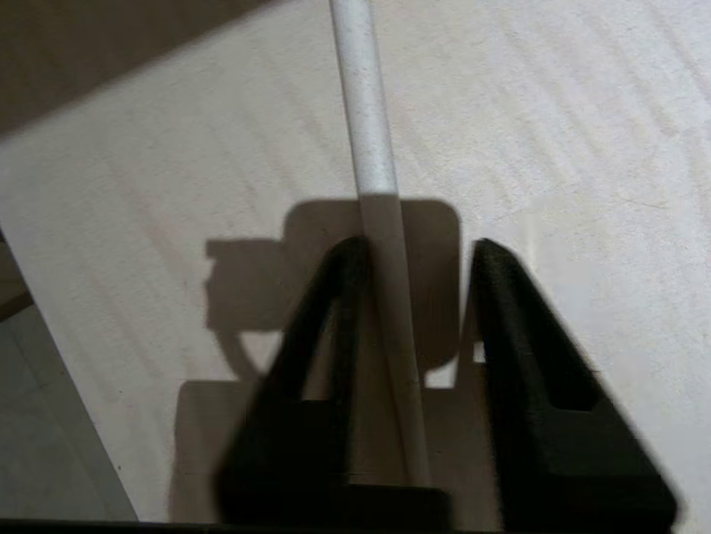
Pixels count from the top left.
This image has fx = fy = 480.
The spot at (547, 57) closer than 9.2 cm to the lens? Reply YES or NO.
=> NO
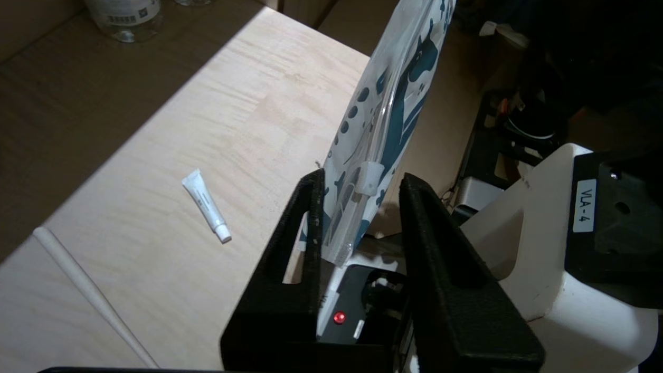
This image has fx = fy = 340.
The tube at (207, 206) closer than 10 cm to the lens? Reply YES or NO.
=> NO
